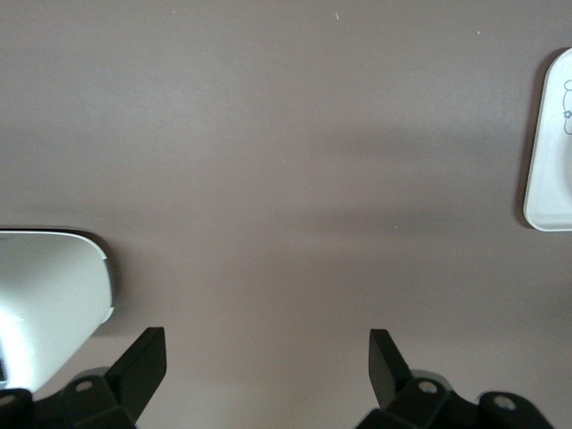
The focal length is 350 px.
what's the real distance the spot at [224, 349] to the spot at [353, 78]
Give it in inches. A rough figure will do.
About 16 inches.
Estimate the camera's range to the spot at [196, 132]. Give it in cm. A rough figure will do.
About 42 centimetres.
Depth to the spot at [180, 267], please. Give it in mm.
About 464 millimetres.
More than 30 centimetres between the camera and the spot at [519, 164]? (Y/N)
Y.
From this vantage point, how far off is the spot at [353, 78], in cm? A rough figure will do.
About 40 centimetres.
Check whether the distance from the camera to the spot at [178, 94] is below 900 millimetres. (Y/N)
Y.
